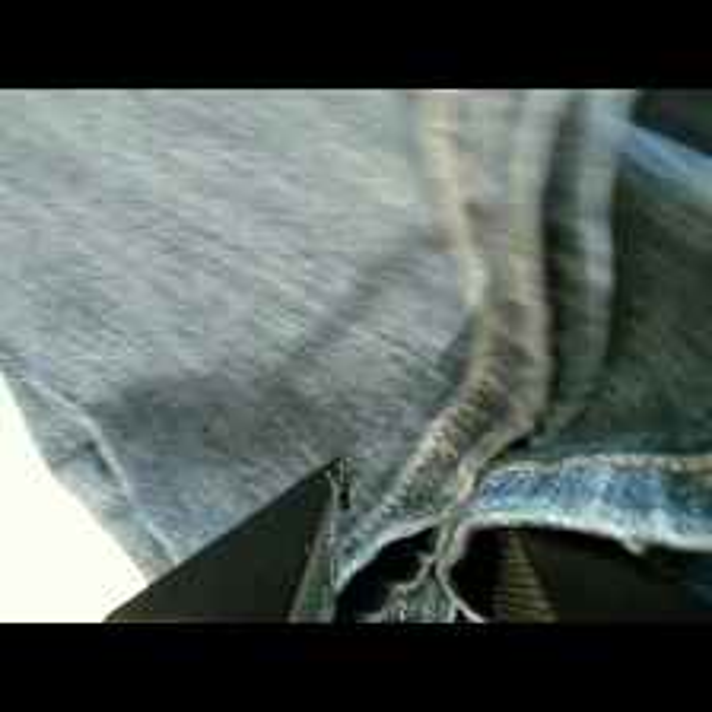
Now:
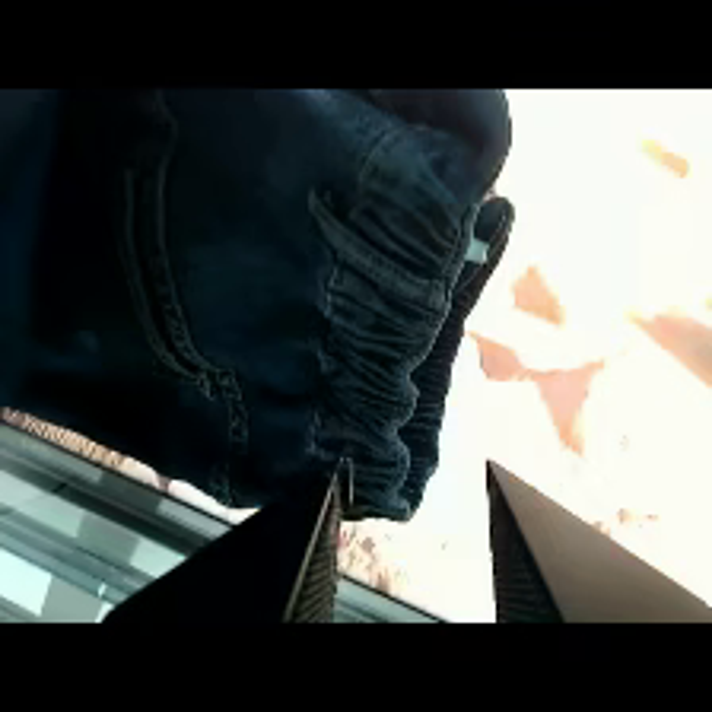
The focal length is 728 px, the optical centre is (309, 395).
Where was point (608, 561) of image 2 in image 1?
on the gripper
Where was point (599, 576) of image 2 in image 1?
on the gripper
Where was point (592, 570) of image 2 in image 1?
on the gripper
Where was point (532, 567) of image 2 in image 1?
on the gripper
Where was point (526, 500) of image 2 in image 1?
on the gripper
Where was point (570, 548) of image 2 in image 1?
on the gripper
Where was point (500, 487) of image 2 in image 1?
on the gripper
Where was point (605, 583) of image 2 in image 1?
on the gripper
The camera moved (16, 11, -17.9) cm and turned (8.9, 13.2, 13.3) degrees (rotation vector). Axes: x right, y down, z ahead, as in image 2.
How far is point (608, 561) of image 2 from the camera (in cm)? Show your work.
Match in image 1: it moves with the camera, so can't triangulate
Estimated depth ≈ 11.3 cm
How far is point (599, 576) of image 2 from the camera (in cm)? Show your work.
Match in image 1: it moves with the camera, so can't triangulate
Estimated depth ≈ 10.8 cm
